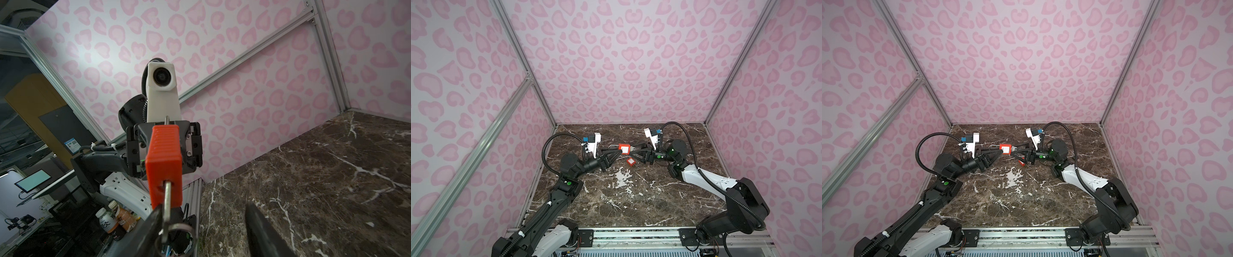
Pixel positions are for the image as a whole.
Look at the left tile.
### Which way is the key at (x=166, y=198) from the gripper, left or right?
left

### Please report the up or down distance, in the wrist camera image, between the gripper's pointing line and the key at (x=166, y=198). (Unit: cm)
1.8cm up

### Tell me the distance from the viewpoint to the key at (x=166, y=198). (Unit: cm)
roughly 8.2cm

